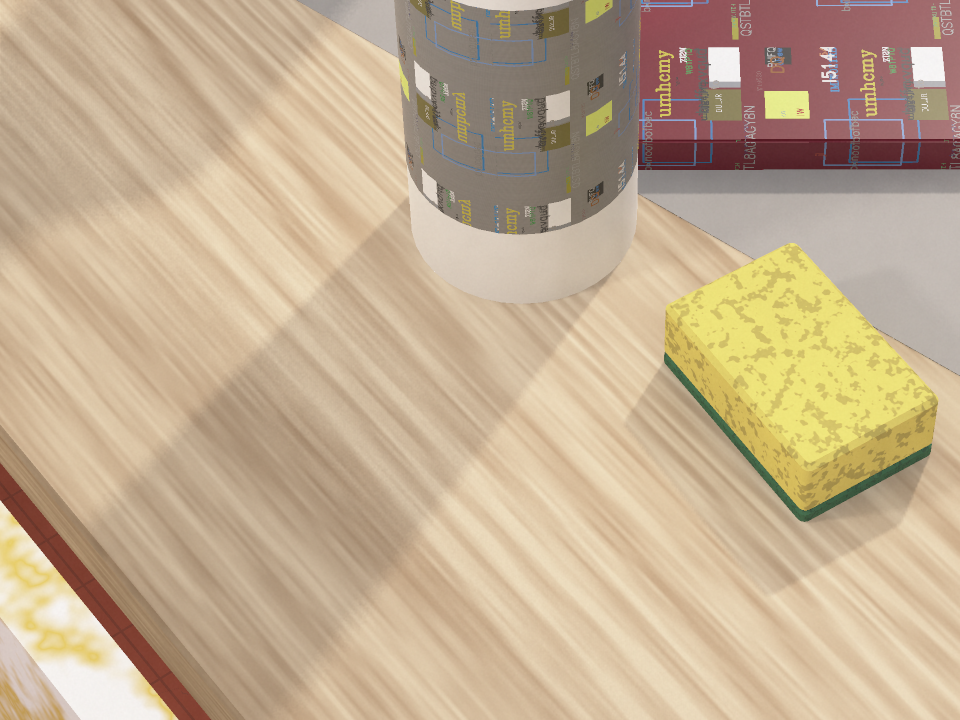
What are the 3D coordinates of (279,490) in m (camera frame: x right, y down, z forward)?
(-0.073, 0.047, 1.057)

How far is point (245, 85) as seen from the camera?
1.185 m

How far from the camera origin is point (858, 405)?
1031 millimetres

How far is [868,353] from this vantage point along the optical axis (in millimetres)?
1046

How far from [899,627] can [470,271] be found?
21.4cm

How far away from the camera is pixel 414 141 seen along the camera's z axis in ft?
3.518

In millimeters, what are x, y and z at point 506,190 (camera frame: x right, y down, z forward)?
(10, -61, 1058)

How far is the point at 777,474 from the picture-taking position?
103.9 cm

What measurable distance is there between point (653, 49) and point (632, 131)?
0.102 metres

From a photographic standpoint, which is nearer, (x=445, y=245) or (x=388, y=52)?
(x=445, y=245)

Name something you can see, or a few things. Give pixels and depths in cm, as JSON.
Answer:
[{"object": "sponge", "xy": [799, 381], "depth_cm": 103.9}]

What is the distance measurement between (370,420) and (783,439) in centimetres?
15.6

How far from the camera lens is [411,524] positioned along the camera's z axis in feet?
3.432

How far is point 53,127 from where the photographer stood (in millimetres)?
1174

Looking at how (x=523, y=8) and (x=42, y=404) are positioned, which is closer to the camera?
(x=523, y=8)

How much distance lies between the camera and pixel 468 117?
103.4 cm

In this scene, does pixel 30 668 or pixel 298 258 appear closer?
pixel 30 668

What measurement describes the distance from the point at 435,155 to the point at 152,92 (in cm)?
17.2
